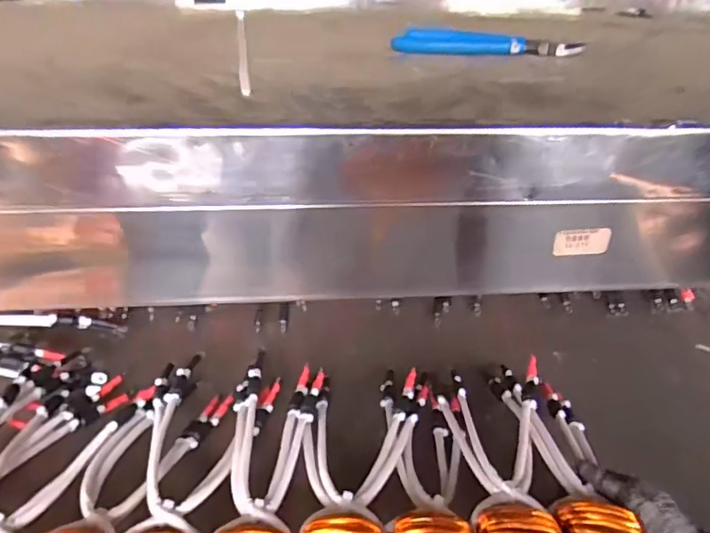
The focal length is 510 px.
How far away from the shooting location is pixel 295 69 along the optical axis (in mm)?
346

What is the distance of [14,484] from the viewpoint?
49.2 centimetres

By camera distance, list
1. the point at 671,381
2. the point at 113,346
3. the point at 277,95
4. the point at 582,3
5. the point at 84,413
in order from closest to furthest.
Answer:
the point at 277,95 < the point at 84,413 < the point at 671,381 < the point at 113,346 < the point at 582,3

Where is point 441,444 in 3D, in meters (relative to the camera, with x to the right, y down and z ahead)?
(0.092, 0.188, 0.542)

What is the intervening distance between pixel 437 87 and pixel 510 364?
0.467 m

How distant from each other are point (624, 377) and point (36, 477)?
2.219ft

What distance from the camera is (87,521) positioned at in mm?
421

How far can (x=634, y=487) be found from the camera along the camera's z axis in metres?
0.422

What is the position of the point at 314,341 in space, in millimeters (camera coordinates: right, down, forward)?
(-59, 110, 751)

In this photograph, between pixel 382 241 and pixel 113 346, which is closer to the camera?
pixel 382 241

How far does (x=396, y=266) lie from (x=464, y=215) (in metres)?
0.080

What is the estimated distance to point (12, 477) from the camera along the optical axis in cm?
49.3

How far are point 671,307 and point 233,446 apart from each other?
69.8cm

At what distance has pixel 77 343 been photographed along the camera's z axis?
2.463 feet

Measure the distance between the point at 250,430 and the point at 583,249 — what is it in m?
0.408

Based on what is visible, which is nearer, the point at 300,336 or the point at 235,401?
the point at 235,401

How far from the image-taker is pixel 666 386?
0.628 meters

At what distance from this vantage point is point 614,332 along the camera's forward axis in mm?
746

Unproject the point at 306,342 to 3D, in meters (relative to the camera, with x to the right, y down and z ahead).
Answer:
(-0.069, 0.111, 0.748)

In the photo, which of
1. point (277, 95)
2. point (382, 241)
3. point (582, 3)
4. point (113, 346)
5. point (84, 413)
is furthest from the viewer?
point (582, 3)

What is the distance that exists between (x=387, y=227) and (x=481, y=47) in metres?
0.175

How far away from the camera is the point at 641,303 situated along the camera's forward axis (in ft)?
2.671

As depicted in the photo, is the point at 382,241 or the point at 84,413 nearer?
the point at 382,241
